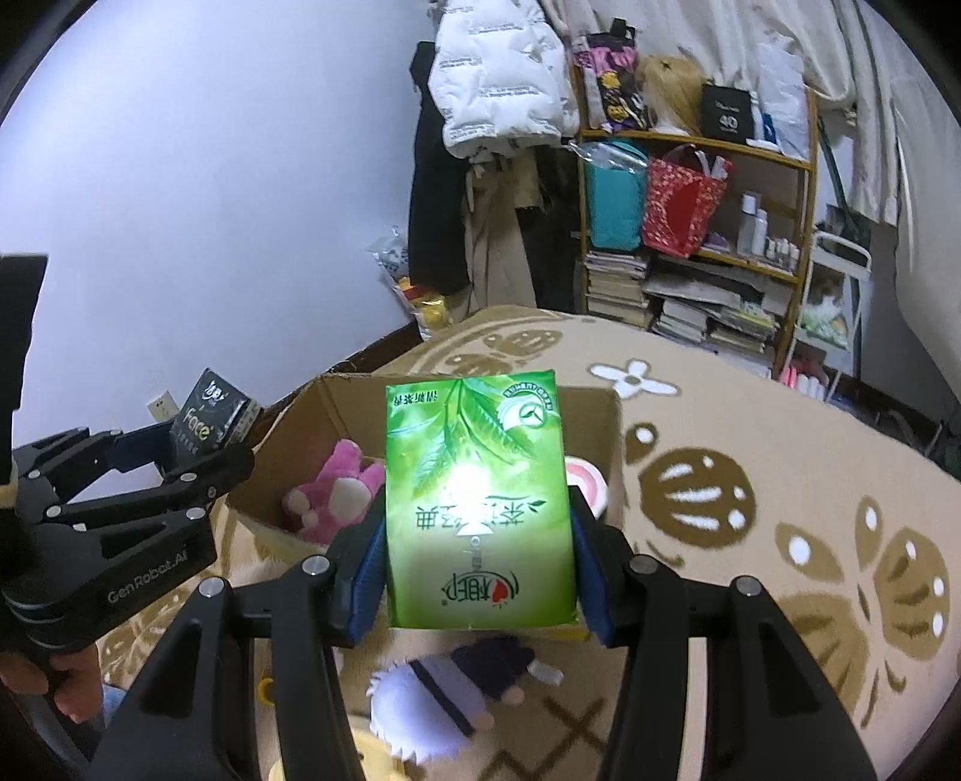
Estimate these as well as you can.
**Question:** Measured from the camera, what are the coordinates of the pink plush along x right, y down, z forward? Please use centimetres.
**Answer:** (-11.8, 8.3, 27.0)

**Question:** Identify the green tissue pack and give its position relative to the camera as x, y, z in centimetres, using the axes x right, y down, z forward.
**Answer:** (0.0, 2.9, 9.3)

